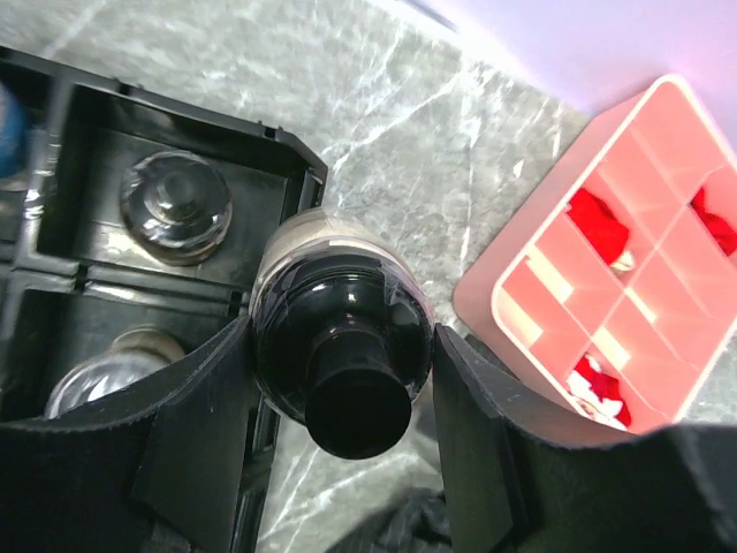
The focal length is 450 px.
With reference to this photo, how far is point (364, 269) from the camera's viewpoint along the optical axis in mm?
127

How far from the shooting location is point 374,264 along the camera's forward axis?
0.129 metres

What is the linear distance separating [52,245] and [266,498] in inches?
9.98

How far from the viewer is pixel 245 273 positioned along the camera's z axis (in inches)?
14.48

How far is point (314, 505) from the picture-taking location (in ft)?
1.280

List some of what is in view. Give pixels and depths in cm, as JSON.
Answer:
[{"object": "black cap", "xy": [334, 288], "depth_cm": 12.4}, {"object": "black divided tray", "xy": [294, 156], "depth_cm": 32.5}]

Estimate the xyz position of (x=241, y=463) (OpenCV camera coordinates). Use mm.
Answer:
(-34, 49, 120)

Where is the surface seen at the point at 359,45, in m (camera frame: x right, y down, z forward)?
(-0.006, -0.212, 0.406)

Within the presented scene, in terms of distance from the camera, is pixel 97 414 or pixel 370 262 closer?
pixel 97 414

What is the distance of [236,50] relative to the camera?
1.217ft

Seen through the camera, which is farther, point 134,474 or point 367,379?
point 367,379

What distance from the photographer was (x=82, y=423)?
0.066m

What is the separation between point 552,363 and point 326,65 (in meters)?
0.339

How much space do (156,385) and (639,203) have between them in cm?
50.5

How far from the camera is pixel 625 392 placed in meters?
0.434

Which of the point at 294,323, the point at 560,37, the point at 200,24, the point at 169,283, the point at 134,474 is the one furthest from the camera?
the point at 560,37

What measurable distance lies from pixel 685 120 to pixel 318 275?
476mm

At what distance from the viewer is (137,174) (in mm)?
239
